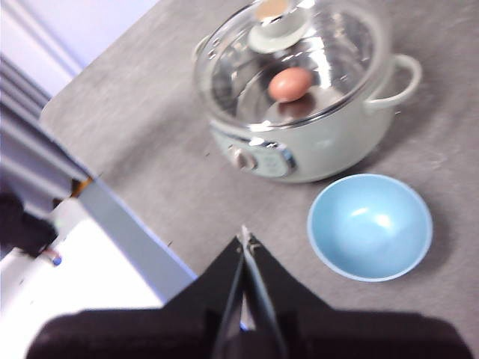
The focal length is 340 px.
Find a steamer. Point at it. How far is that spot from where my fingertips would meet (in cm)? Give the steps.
Where the fingertips would meet: at (245, 243), depth ≈ 13.4 cm
Steamer: at (314, 143), depth ≈ 36.6 cm
Ahead = object depth - fingertip depth = 36.6 - 13.4 = 23.2 cm
Right of the fingertips ≈ 7.5 cm
Down from the fingertips ≈ -6.4 cm
Straight-line distance = sqrt(ahead^2 + right^2 + down^2) = sqrt(23.2^2 + 7.5^2 + (-6.4)^2) = 25.2 cm
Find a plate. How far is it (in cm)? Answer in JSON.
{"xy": [370, 226], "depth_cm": 39.1}
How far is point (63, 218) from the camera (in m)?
0.589
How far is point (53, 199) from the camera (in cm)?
168.7
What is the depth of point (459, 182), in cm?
39.6
